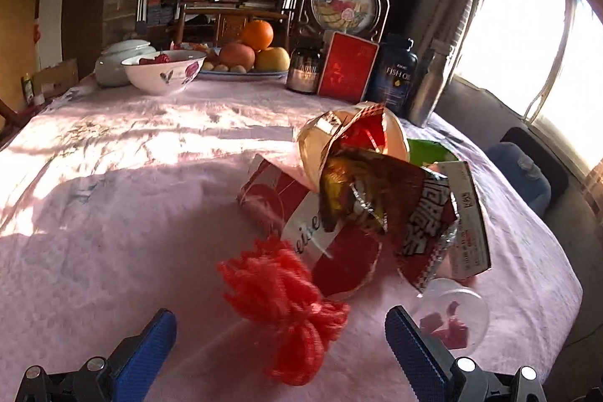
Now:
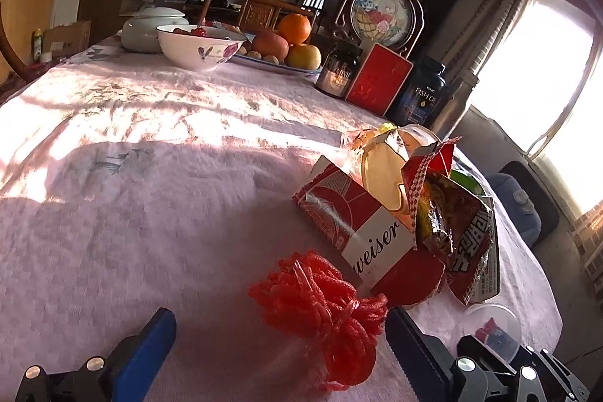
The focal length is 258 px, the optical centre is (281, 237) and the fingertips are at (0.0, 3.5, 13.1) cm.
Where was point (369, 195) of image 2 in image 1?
[297, 184]
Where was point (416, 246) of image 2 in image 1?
[340, 228]
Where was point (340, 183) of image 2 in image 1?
[272, 177]
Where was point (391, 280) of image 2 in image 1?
[323, 268]
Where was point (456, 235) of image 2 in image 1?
[396, 212]
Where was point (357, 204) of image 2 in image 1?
[287, 194]
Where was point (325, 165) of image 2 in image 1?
[259, 162]
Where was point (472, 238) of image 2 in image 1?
[427, 214]
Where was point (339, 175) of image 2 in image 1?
[270, 169]
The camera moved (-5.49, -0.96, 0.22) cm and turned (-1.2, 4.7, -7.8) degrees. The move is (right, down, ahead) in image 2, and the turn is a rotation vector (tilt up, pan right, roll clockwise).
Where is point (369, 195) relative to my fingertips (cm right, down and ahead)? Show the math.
In image 1: (297, 184)
Lens distortion: small
Without the rotation = (297, 184) rotated by (1.2, -4.7, 7.8) degrees = (283, 180)
Disparity in x = 283 - 369 = -86 px
Pixels from centre = 283 - 281 = 2 px
Depth = (focal length * move right - pixels from centre * move ahead) / disparity = (258 * (-5.49) - 2 * 0.22) / (-86) = (-1416.42 - 0.44) / (-86) = -1416.86 / (-86) = 16.5 cm
Right of the camera ≈ 5.9 cm
Down from the camera ≈ -2.8 cm
From the fingertips = (right, down, depth) - fingertips = (5.9, -2.8, 16.5) - (0.0, 3.5, 13.1) = (5.9, -6.3, 3.4) cm
Between the fingers? no
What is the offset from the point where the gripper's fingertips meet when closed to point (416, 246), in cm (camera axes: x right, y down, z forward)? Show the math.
In image 1: (340, 228)
Lens distortion: too large to triangulate
Estimated depth ≈ 13.2 cm
Right of the camera ≈ 7.6 cm
Down from the camera ≈ 0.5 cm
From the fingertips = (right, down, depth) - fingertips = (7.6, 0.5, 13.2) - (0.0, 3.5, 13.1) = (7.6, -3.0, 0.1) cm
Between the fingers? no
